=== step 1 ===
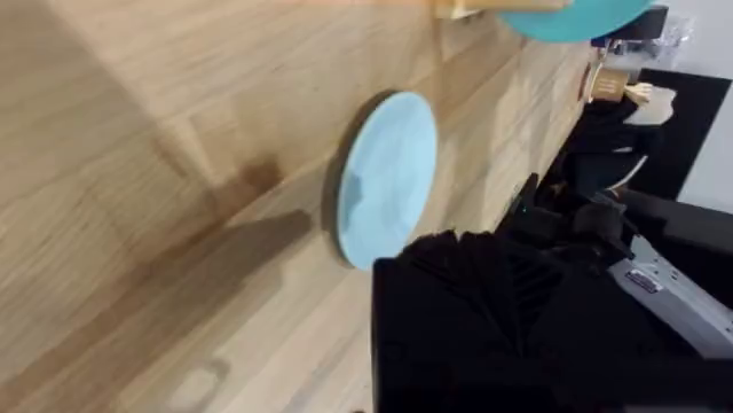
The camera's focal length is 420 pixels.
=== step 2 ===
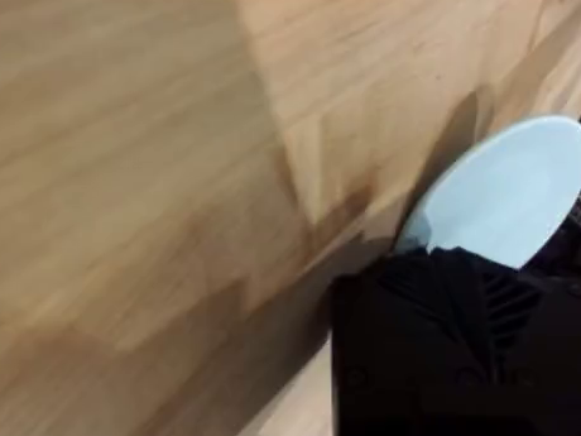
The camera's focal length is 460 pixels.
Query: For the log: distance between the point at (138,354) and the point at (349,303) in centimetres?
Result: 8.2
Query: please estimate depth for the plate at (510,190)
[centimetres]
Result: 19.2
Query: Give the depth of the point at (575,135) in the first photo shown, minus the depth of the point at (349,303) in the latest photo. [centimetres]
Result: 140.4
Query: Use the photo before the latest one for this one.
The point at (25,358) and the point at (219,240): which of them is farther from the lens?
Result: point at (219,240)
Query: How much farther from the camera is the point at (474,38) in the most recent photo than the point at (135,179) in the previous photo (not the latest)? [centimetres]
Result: 2.8
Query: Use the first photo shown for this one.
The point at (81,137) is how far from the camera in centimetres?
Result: 11.7
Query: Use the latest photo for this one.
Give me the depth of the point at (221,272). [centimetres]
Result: 9.7
